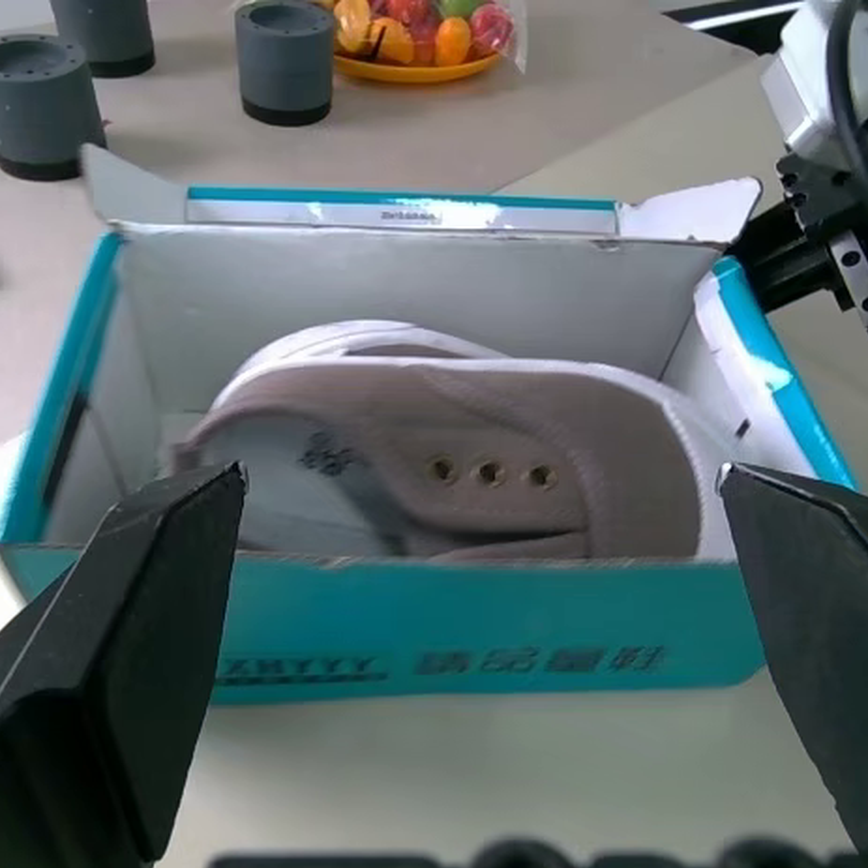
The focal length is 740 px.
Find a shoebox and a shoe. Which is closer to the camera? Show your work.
Shoebox: pixel (205, 272), depth: about 23.3 cm
Shoe: pixel (443, 458), depth: about 19.5 cm
Compare the depths: 19.5 < 23.3
Closer to the camera: shoe
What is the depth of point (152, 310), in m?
0.241
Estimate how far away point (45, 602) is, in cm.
6.6
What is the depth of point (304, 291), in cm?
24.1
